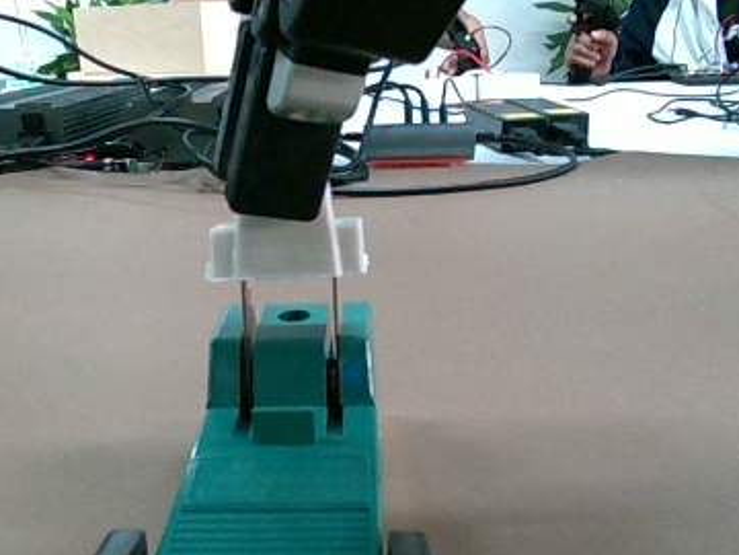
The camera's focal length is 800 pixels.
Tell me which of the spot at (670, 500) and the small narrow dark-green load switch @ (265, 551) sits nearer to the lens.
The small narrow dark-green load switch @ (265, 551)

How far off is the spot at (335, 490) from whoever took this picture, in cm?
About 16.5 cm

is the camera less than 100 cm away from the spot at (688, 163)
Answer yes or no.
Yes

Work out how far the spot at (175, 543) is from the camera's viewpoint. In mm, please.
About 150 mm

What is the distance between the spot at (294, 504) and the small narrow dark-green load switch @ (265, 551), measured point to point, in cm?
About 1.5 cm

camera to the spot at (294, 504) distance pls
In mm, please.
About 161 mm

